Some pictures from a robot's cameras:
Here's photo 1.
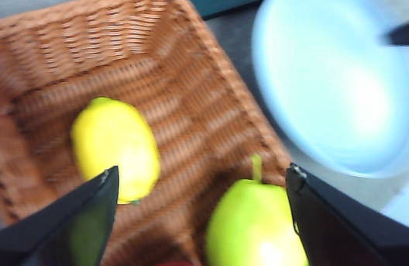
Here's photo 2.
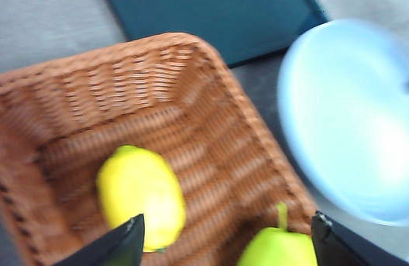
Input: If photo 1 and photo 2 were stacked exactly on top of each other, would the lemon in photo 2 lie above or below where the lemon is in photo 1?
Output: below
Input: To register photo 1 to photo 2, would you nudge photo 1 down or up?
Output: down
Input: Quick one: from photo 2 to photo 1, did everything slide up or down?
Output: up
